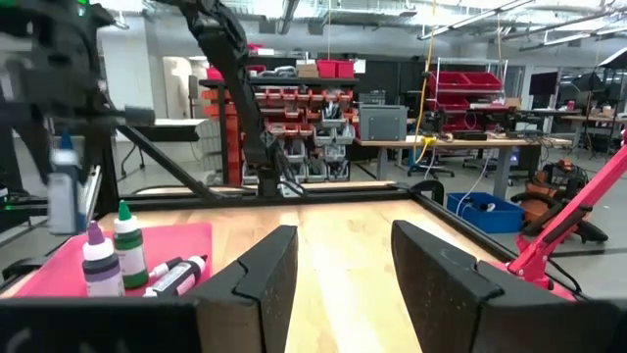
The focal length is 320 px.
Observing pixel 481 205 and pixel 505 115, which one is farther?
pixel 505 115

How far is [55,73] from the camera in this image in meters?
0.31

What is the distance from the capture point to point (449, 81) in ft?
10.01

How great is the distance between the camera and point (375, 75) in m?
3.75

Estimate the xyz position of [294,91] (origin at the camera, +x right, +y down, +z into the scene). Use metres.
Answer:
(-0.150, -0.645, 2.351)

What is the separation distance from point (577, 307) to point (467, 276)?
0.087 ft

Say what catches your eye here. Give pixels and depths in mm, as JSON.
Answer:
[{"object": "desk", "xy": [333, 245], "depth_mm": 555}, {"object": "tray", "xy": [59, 260], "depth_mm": 466}]

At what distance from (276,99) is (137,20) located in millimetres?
3270

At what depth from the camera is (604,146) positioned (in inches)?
147.27

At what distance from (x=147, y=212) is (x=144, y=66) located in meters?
4.52

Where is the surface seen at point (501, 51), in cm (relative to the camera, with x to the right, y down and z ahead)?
(274.3, -186.7, 461.1)

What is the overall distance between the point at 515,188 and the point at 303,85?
2.41m

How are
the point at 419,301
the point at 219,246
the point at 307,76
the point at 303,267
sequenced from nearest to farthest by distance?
the point at 419,301 → the point at 303,267 → the point at 219,246 → the point at 307,76

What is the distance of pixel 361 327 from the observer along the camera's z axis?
1.178 ft

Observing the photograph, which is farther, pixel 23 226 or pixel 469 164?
pixel 469 164

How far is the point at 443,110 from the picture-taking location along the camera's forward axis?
8.806ft

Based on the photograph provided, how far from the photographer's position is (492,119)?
2878 mm

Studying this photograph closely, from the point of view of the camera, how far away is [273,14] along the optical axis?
4.39 meters
